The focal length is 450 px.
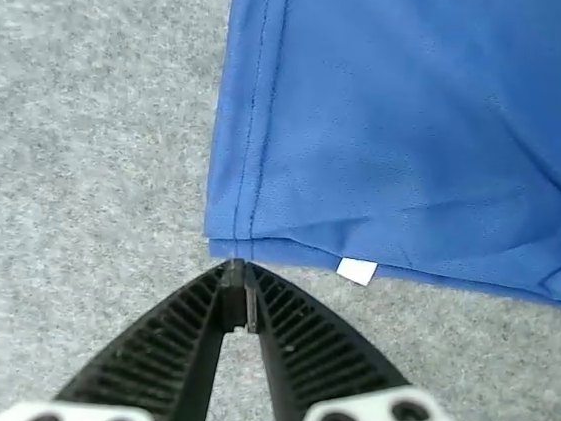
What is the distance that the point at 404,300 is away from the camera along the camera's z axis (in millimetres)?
202

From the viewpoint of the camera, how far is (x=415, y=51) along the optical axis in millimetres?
173

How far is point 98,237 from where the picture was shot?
20.0 cm

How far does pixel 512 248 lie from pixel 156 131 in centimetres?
15.4

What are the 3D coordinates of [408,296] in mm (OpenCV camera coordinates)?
(55, 37, 201)

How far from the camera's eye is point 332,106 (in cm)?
18.0

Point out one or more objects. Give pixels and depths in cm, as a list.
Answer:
- small white tag (357, 272): 19.8 cm

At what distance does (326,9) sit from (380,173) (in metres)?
0.07

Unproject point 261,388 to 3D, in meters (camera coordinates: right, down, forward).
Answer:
(-0.009, 0.084, 0.218)

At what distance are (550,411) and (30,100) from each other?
0.27m

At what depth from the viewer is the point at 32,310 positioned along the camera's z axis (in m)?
0.21

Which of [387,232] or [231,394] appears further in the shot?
[231,394]

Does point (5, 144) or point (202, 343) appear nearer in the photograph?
point (202, 343)

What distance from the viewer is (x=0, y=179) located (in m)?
0.19

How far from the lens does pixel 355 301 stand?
0.20 metres

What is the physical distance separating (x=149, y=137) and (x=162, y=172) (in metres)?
0.01

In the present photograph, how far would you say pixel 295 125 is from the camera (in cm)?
18.3

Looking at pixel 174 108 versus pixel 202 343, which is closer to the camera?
pixel 202 343
